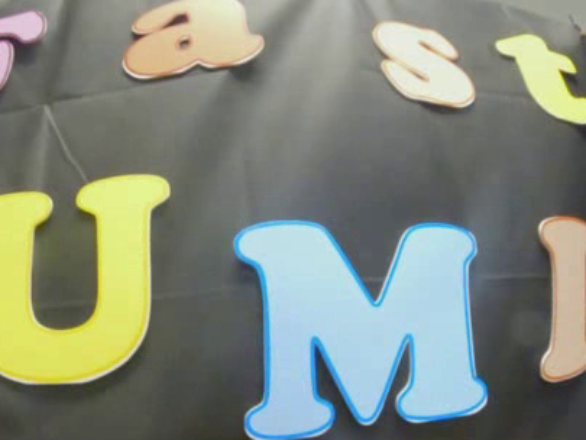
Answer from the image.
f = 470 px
Estimate the camera's range to the spot at x=347, y=58.
~87.6cm
Find the distance between the spot at x=164, y=113 and the camera.
~76.3cm
Please tell me the depth of the spot at x=476, y=401 as seen from the camera.
~63.9cm
Q: distance between the spot at x=93, y=36 and the spot at x=392, y=335?
~85.6cm
Please tell me the depth of the spot at x=93, y=36 as seen from the camera.
~84.0cm
What is the distance between the camera and the spot at x=392, y=335?
~65.3cm
